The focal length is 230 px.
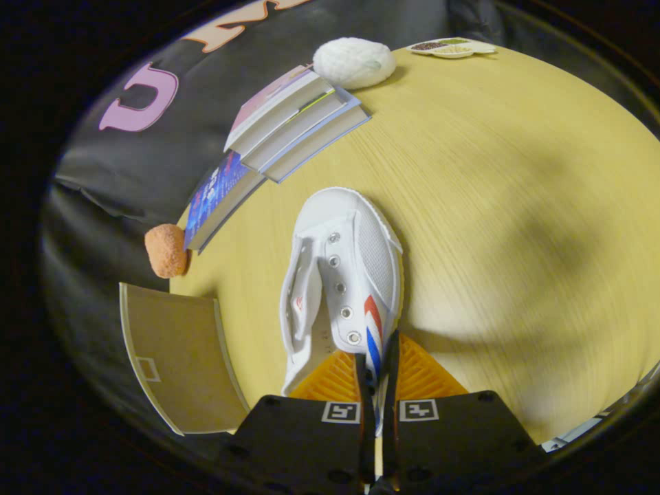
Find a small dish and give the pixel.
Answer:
[452, 47]

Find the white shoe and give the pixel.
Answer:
[345,276]

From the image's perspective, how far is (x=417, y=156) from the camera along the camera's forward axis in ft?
0.626

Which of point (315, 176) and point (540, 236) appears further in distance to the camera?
point (315, 176)

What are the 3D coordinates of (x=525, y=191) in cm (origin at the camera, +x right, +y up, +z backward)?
(14.8, 5.4, -12.1)

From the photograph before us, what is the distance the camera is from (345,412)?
0.193 ft

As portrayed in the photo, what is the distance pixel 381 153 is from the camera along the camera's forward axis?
21.8 centimetres

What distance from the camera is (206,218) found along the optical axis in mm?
377

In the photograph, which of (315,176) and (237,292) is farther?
(237,292)

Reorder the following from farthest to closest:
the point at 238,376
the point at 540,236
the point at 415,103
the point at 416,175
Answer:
the point at 238,376
the point at 415,103
the point at 416,175
the point at 540,236

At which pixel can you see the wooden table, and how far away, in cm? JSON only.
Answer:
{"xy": [518, 207], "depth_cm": 12.3}

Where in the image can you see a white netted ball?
(354,62)

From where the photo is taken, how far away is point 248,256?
313mm

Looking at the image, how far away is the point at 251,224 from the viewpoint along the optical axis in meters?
0.331

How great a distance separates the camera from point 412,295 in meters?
0.158

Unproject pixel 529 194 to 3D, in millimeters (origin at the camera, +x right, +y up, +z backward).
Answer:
(150, 52, -119)

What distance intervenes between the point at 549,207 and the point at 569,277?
64 millimetres

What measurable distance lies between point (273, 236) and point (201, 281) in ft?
0.847

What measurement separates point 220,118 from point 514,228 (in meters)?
0.743

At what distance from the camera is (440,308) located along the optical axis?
14.2 centimetres

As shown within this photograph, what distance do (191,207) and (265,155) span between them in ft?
1.076

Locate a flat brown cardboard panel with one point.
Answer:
(174, 357)
